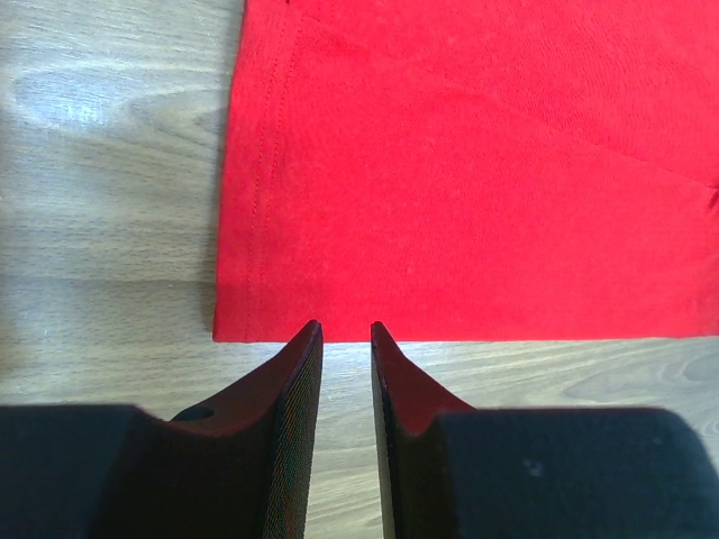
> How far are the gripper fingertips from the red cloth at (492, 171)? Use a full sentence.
The gap from the gripper tips to the red cloth at (492, 171) is around 13.9 cm.
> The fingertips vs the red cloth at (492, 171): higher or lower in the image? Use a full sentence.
The fingertips are lower in the image.
